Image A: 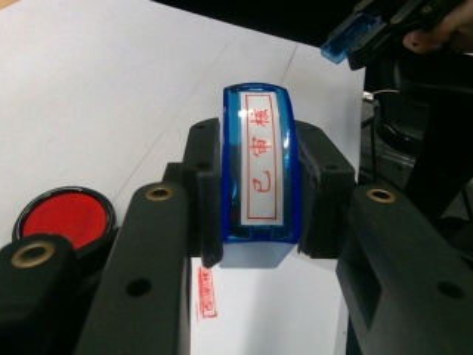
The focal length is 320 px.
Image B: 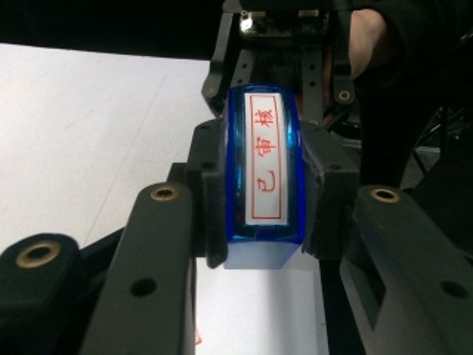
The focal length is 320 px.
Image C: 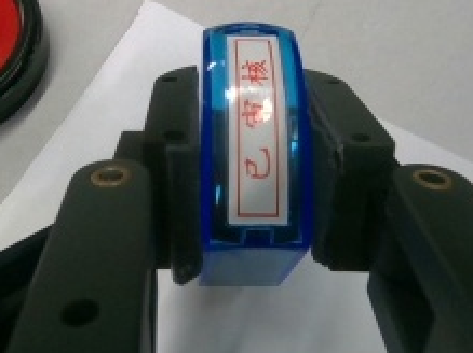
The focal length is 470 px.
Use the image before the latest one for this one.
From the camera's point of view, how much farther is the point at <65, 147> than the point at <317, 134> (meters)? 0.249 m
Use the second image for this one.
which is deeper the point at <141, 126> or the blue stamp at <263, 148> the point at <141, 126>
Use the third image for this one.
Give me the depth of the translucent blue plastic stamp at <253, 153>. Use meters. 0.094 m
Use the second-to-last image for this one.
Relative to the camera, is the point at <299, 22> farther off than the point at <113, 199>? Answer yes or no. no
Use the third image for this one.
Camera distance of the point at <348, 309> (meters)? 0.136 m
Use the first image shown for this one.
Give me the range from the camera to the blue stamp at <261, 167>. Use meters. 0.097 m
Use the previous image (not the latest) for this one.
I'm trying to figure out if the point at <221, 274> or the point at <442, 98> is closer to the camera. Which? the point at <221, 274>
